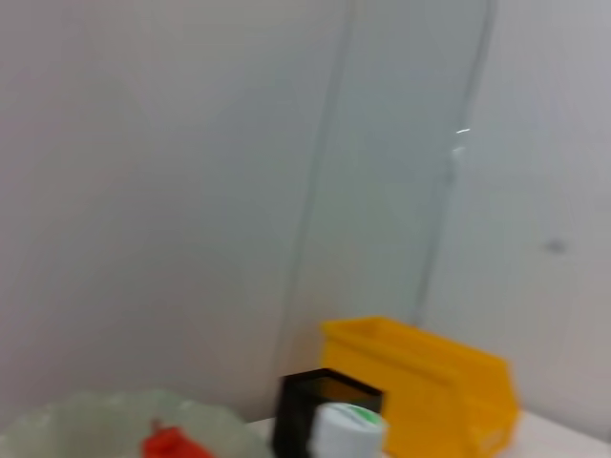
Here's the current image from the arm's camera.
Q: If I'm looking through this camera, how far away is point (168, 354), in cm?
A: 60.7
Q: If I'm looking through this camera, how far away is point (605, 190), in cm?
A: 88.7
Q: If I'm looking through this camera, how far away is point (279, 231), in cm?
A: 69.6
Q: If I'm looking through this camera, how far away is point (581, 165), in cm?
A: 90.9
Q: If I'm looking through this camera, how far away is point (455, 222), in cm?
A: 102.5
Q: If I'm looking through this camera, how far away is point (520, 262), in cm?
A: 95.6
